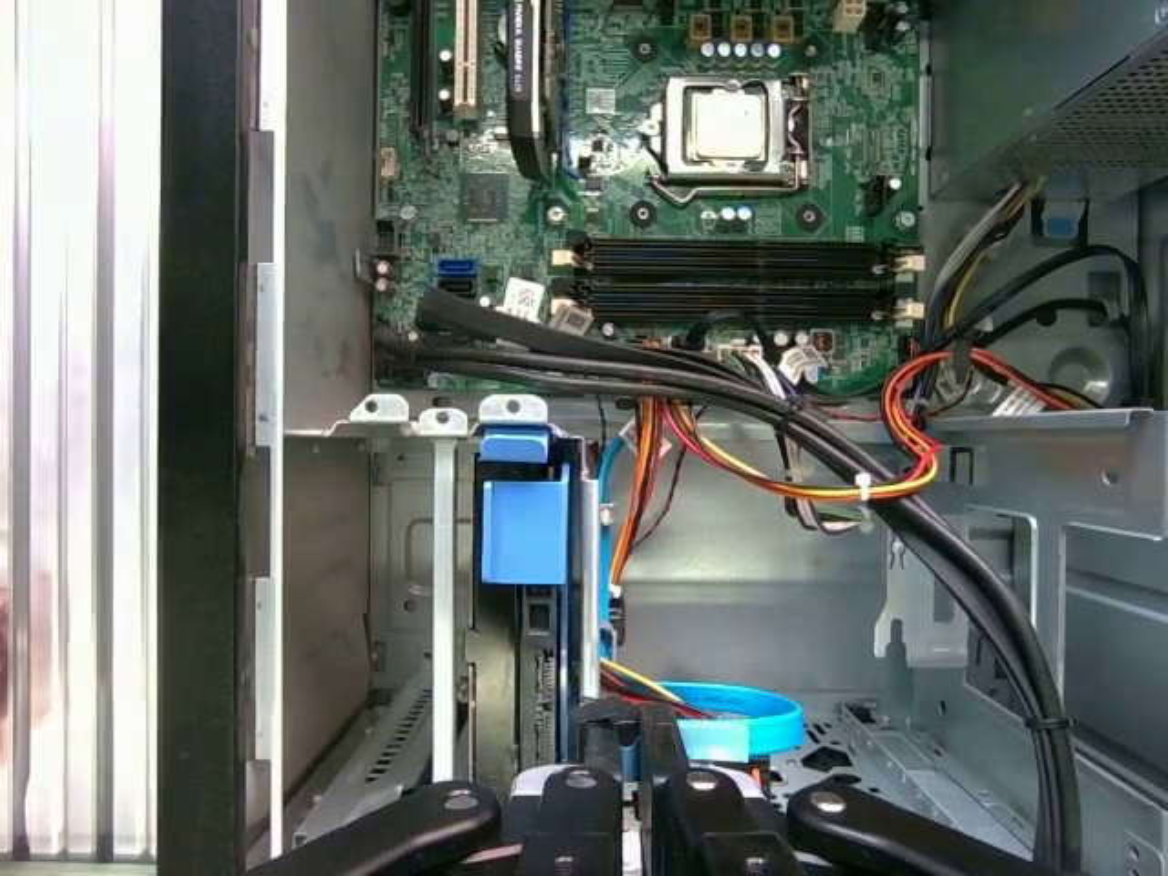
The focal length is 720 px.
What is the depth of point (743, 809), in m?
0.098
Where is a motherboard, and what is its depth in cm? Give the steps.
Pixel: (606, 168)
Edges: (375, 197), (917, 197)
Apparent size = 917 - 375 = 542 px
Physical size: about 24.5 cm
Distance from the camera = focal length * physical size / apparent size = 720 * 24.5 / 542 = 32.5 cm
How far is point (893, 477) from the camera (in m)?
0.247
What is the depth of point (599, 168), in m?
0.324
